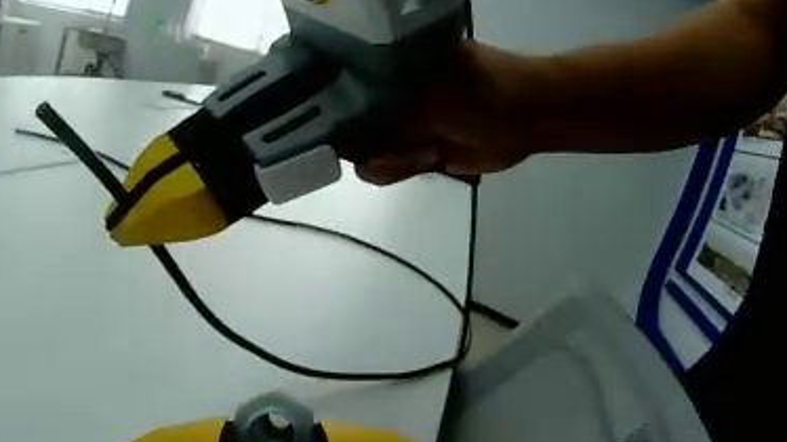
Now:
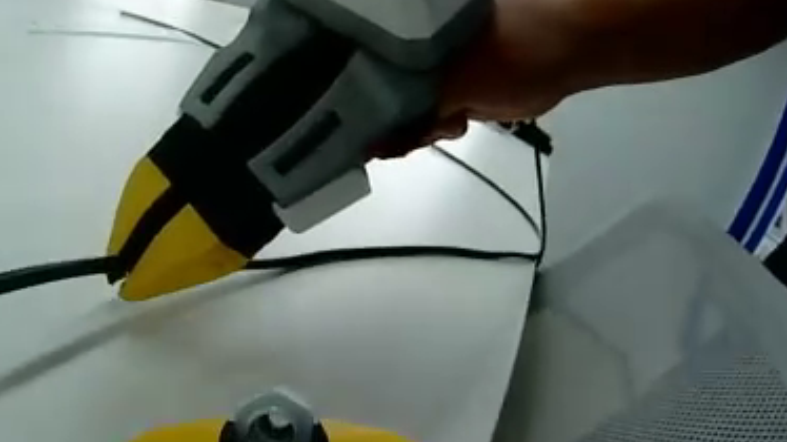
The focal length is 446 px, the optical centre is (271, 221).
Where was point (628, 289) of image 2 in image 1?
[547, 397]
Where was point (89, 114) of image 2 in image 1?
out of view
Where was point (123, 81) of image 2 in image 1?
[10, 249]
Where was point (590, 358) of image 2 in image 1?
out of view
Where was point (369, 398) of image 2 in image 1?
out of view
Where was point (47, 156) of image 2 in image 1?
out of view
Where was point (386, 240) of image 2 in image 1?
hidden
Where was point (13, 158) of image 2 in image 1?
out of view
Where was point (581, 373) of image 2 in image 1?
out of view
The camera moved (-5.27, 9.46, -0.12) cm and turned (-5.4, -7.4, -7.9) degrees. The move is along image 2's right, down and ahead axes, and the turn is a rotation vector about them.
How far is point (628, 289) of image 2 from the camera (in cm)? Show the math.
Match in image 1: (547, 397)
Lens distortion: too large to triangulate
Depth ≈ 28.2 cm
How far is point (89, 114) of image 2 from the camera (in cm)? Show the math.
Match in image 1: out of view, so can't triangulate
Depth ≈ 31.4 cm
